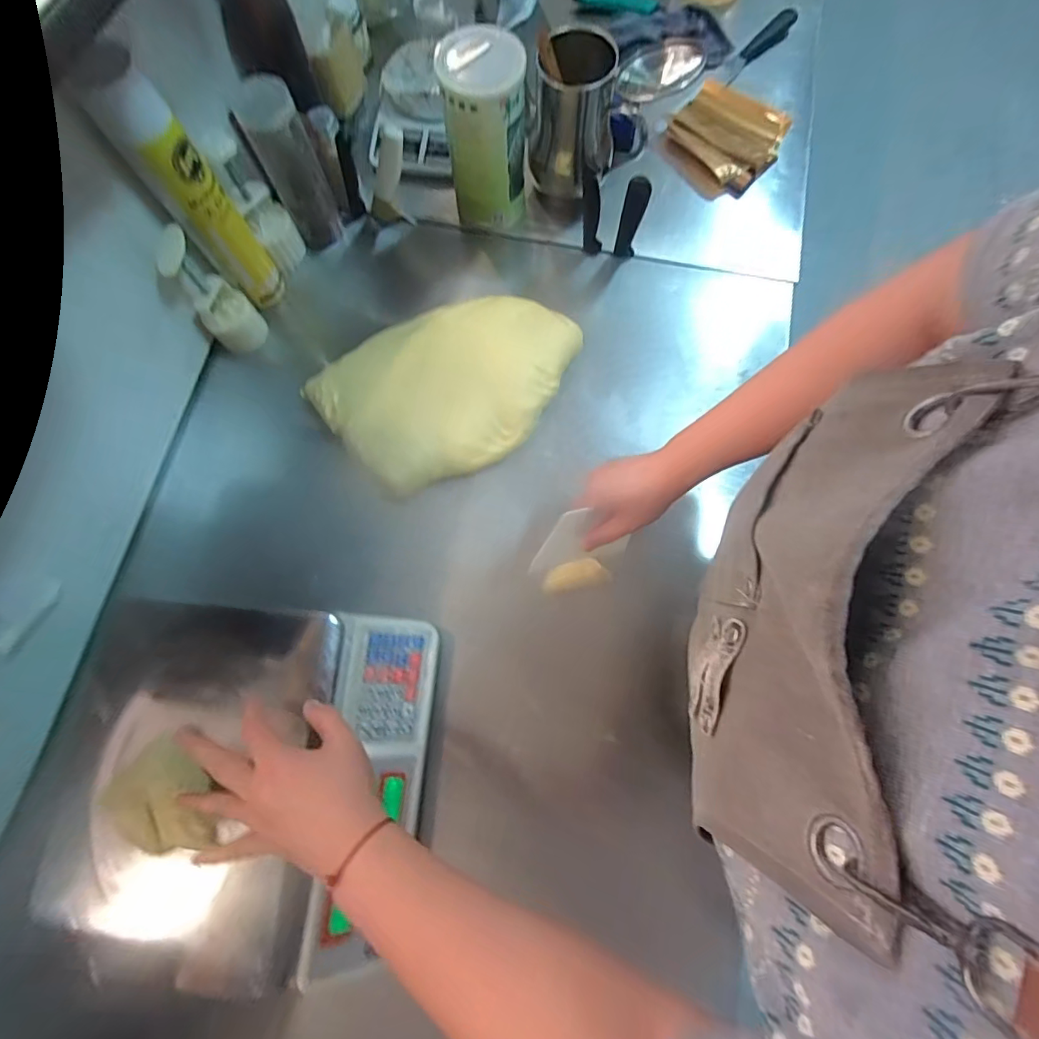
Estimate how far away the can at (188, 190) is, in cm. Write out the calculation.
Endpoints: (88, 53), (276, 299)
True size ≈ 35.8 cm
Size in pixels = sqrt((276 - 88)^2 + (299 - 53)^2) = 310 px
Focal length ≈ 490 px
Distance from the camera = focal length * true size / size in pixels = 490 * 35.8 / 310 = 56.6 cm
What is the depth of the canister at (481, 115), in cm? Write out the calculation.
Endpoints: (480, 23), (480, 228)
True size ≈ 27.2 cm
Size in pixels = 228 - 23 = 205 px
Distance from the camera = focal length * true size / size in pixels = 490 * 27.2 / 205 = 65.0 cm
